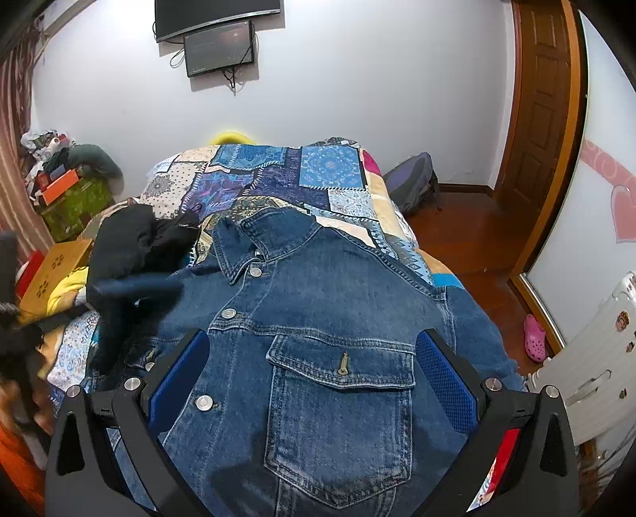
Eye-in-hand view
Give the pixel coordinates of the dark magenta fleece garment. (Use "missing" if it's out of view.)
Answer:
missing
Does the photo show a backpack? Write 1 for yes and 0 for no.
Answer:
1
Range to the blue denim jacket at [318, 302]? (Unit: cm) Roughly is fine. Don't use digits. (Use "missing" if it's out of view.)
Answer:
twenty-eight centimetres
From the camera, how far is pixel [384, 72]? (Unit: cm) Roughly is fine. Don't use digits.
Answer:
one hundred ten centimetres
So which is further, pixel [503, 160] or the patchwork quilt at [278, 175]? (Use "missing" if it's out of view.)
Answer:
pixel [503, 160]
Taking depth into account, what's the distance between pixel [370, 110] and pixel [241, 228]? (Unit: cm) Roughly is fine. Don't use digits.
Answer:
one hundred thirty-nine centimetres
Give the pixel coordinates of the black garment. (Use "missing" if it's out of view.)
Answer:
[135, 243]
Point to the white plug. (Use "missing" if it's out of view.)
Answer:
missing
